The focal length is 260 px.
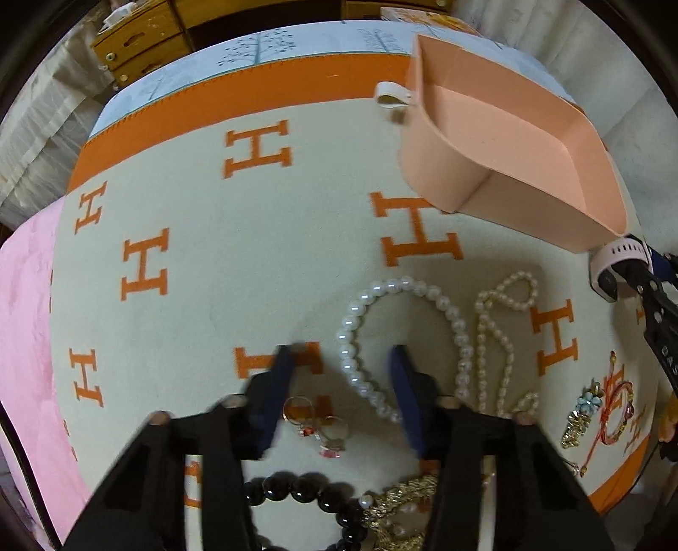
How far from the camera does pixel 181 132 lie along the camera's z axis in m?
0.154

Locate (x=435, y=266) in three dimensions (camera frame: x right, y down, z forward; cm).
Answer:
(5.2, -1.1, 13.3)

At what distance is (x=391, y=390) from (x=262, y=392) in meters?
0.068

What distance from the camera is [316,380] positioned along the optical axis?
123mm

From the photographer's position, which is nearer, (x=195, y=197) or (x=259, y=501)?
(x=259, y=501)

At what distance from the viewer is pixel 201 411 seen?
0.120m

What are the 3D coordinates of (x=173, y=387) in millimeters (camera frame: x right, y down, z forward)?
(-96, 59, 122)

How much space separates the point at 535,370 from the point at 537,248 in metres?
0.079

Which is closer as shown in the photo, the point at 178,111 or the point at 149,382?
the point at 149,382

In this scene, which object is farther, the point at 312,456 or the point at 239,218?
the point at 239,218

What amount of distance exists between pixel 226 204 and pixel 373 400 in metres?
0.137

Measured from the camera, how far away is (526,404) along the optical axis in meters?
0.117

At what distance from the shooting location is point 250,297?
0.131m

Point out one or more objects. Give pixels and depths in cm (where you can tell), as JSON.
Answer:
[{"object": "pearl bracelet", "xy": [351, 339]}, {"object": "bed blanket", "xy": [190, 237], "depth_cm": 13.8}]

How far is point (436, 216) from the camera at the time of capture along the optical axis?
0.452ft

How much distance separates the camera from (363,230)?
13.7 cm

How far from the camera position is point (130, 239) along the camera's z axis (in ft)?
0.455

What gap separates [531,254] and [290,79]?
22.5 centimetres
